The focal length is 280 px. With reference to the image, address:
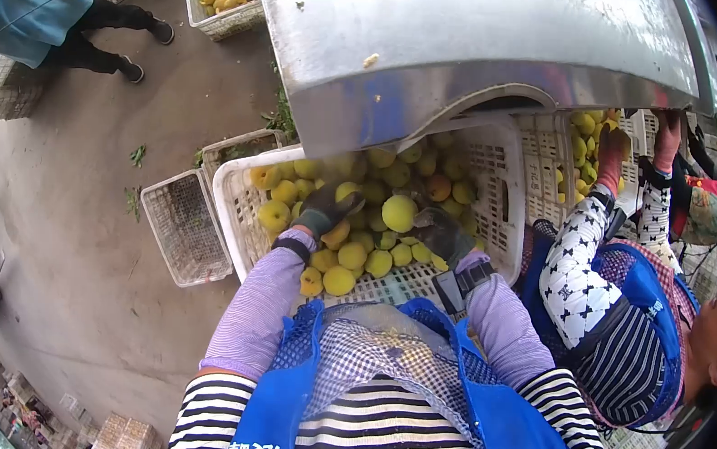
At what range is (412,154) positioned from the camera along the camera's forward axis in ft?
1.903

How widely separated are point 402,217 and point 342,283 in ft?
0.742

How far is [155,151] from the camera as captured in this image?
1.223 metres

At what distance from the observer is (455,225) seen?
43.8 cm

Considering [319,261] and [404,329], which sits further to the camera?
[319,261]

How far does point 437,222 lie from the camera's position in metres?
0.414

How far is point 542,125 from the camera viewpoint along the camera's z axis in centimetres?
53.4

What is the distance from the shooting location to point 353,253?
578mm

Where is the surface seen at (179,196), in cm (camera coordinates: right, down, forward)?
(-99.2, -15.5, 131.4)

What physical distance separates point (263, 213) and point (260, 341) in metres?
0.296

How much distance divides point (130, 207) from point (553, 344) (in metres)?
1.964

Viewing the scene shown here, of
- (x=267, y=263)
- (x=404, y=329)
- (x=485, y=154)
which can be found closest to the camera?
(x=404, y=329)

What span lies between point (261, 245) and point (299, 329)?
28.5 cm

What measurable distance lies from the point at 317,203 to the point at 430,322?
27.8cm

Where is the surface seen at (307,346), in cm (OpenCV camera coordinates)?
(-5.0, 12.3, 25.7)

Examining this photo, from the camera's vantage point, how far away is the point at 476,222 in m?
0.645

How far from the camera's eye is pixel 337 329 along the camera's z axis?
0.255m

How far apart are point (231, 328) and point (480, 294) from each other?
14.10 inches

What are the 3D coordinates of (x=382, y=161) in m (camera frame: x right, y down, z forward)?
(0.052, -0.132, 0.578)

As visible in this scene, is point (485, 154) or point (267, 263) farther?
point (485, 154)

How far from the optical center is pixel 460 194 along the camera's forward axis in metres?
0.614

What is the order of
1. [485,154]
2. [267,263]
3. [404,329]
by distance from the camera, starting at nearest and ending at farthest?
[404,329], [267,263], [485,154]
